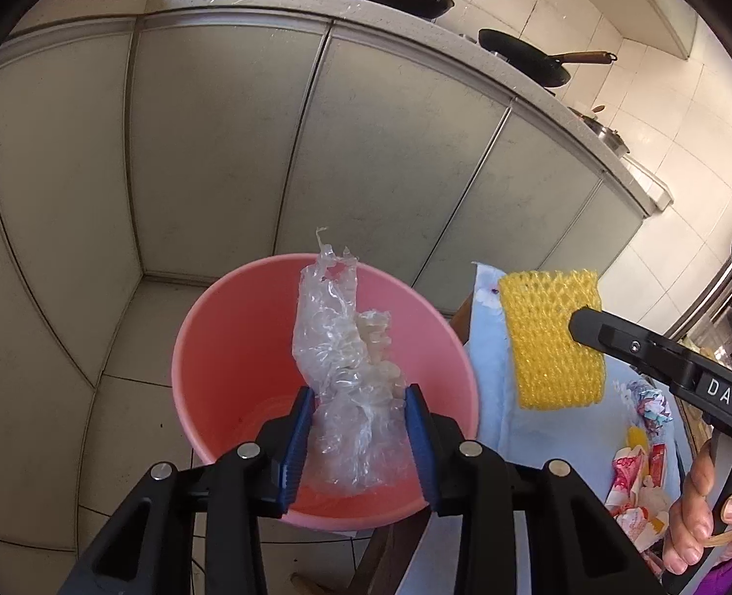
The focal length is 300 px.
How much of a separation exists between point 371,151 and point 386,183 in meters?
0.082

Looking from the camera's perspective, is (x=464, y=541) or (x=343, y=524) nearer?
(x=464, y=541)

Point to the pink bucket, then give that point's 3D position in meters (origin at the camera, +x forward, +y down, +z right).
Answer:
(208, 339), at (0.198, 0.029, -0.116)

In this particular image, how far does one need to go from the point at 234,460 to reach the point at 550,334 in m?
0.157

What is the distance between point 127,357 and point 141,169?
1.417 ft

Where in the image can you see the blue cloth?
(491, 378)

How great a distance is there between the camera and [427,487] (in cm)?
6.9

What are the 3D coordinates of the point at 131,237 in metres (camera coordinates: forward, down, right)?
(0.571, -0.161, -0.580)

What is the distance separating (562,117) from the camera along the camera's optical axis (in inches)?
19.33

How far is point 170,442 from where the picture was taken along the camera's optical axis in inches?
18.35

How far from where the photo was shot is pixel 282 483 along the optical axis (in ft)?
0.212

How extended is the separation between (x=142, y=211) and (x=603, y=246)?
1.401 meters

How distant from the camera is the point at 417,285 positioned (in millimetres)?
865

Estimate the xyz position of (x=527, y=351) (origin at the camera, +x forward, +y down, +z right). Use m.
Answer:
(0.149, 0.029, 0.090)

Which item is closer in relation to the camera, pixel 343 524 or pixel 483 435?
pixel 343 524

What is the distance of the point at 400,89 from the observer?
0.470 meters

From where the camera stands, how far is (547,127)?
1.728 feet

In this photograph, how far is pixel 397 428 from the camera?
0.103 meters

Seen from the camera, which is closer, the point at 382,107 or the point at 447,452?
the point at 447,452
